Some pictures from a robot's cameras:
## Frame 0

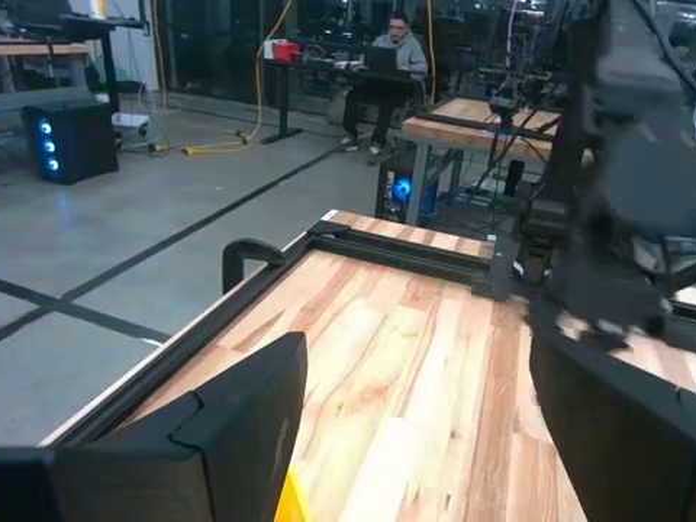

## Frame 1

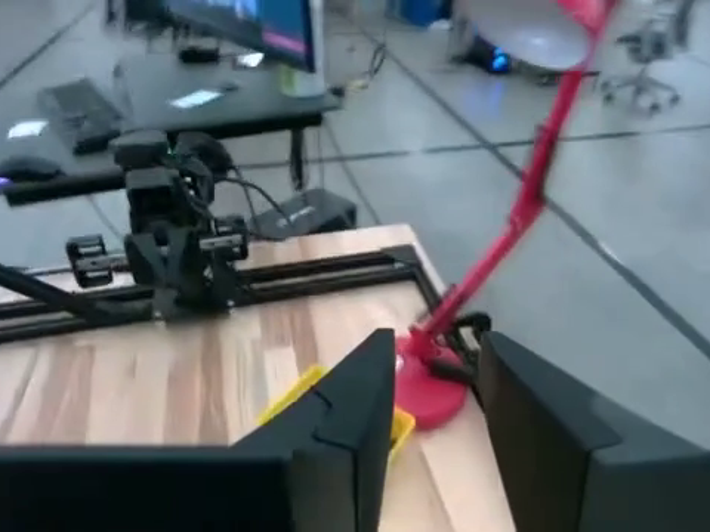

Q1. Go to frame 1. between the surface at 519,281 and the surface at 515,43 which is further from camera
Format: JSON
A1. {"answer": "surface at 519,281"}

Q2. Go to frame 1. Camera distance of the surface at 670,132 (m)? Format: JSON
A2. {"answer_m": 3.84}

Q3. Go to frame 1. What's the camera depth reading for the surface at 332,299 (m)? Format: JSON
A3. {"answer_m": 0.82}

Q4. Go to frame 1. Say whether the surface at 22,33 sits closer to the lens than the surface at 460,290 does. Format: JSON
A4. {"answer": false}

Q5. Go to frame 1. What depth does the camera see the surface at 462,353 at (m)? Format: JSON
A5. {"answer_m": 0.66}

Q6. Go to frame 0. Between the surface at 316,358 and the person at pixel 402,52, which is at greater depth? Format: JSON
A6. {"answer": "person at pixel 402,52"}

